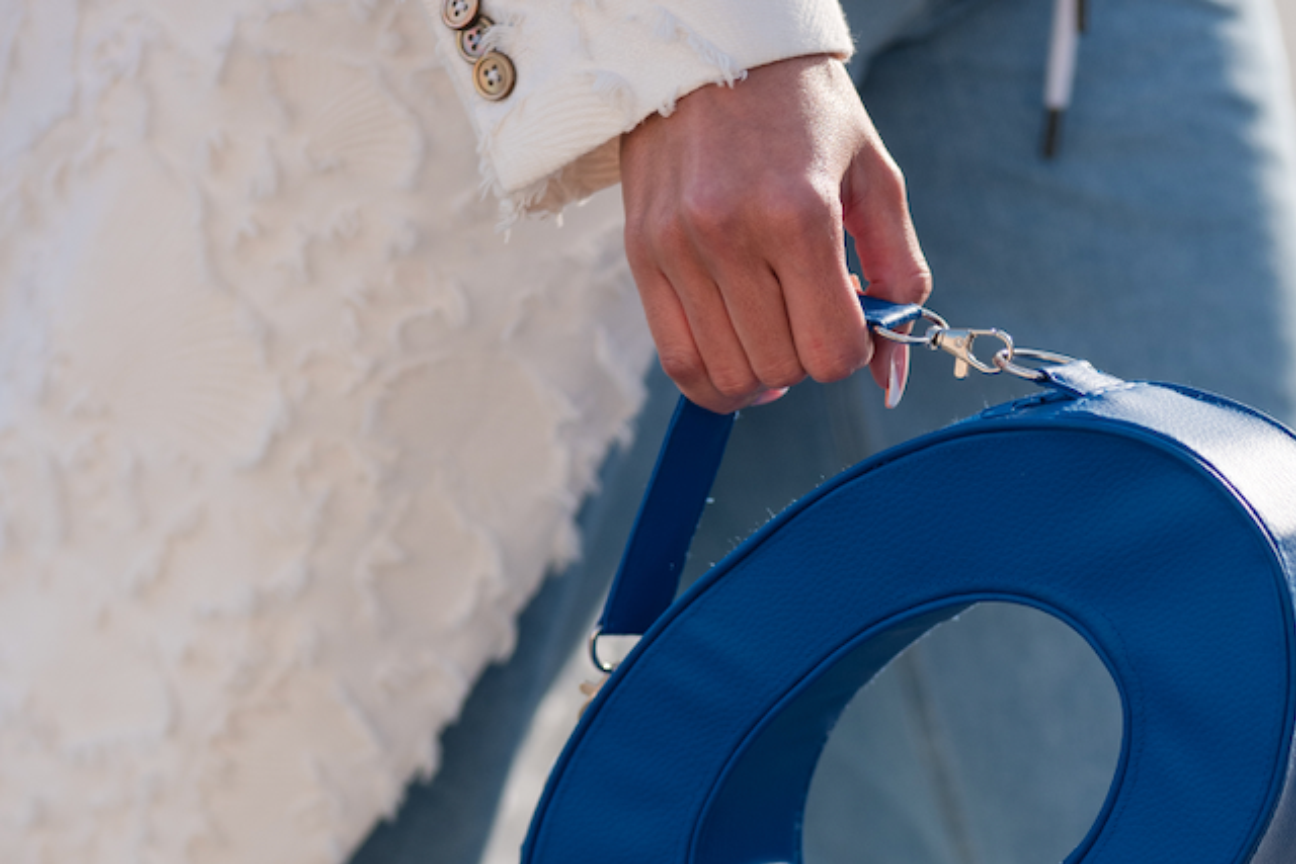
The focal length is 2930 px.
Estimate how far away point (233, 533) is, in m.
1.062
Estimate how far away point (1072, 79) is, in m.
1.165
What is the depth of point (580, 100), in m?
0.935
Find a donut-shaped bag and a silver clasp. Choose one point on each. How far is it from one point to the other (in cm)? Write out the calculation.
Donut-shaped bag: at (784, 658), depth: about 94.6 cm
Silver clasp: at (966, 349), depth: about 91.9 cm
Offset across the image: about 11.3 cm
Depth offset = 94.6 - 91.9 = 2.7 cm
Distance = sqrt(offset across the image^2 + depth offset^2) = sqrt(11.3^2 + 2.7^2) = 11.6 cm
